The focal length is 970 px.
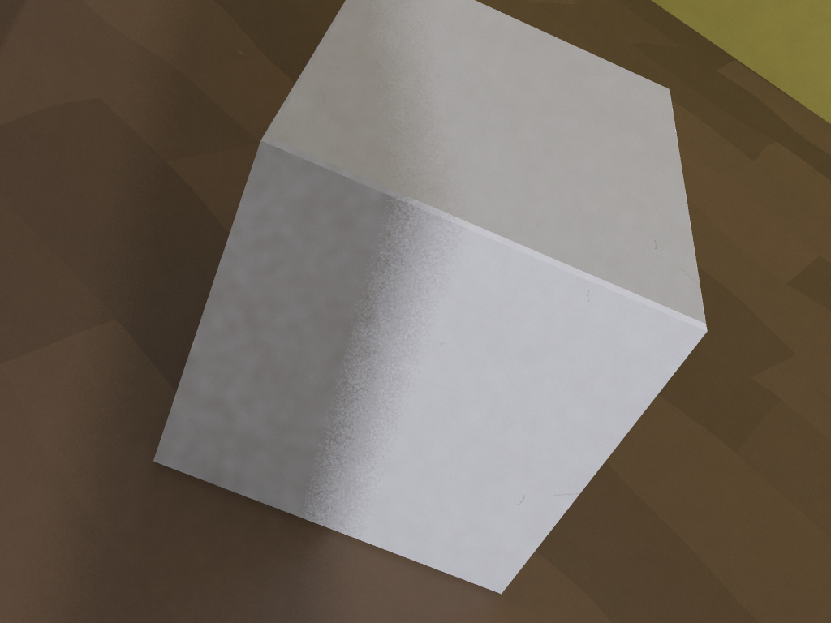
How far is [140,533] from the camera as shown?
19.9 centimetres

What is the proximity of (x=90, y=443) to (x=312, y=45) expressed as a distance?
0.227 meters

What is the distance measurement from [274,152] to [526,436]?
0.245 ft

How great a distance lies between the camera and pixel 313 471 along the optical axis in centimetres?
20.7

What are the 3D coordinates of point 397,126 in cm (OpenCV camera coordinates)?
(-0.3, -3.4, 18.1)

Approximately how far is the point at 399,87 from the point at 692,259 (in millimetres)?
67

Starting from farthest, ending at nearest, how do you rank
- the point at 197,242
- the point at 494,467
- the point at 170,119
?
the point at 170,119 → the point at 197,242 → the point at 494,467

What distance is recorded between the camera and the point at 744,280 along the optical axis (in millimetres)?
384

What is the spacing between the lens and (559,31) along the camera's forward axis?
20.20 inches

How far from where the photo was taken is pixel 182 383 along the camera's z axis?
0.197 meters

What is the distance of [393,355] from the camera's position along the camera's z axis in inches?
7.26

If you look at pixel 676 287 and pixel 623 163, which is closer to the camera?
pixel 676 287

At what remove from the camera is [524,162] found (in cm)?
19.0

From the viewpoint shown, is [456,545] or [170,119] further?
[170,119]

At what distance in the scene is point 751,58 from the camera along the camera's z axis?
591mm

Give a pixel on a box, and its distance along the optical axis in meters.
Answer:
(442, 288), 0.173 meters

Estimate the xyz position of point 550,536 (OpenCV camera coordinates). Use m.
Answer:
(0.034, 0.056, 0.242)

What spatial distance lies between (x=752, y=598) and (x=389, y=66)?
0.166 metres
